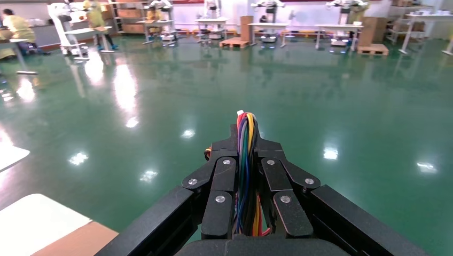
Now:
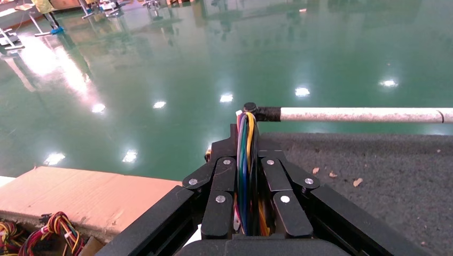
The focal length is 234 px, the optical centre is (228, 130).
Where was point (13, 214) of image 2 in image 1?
out of view
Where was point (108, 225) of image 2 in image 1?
out of view
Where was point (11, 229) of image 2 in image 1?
out of view
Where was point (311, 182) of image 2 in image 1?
on the gripper
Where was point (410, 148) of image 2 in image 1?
out of view
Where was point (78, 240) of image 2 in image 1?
out of view
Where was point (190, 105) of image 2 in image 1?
hidden
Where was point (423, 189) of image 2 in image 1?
out of view
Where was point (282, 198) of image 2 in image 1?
on the gripper
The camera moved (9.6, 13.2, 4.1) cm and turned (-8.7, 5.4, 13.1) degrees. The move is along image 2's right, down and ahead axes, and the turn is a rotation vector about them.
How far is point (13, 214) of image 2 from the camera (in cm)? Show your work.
Match in image 1: out of view, so can't triangulate
Depth ≈ 38.9 cm
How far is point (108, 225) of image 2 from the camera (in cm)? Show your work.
Match in image 1: out of view, so can't triangulate
Depth ≈ 34.9 cm
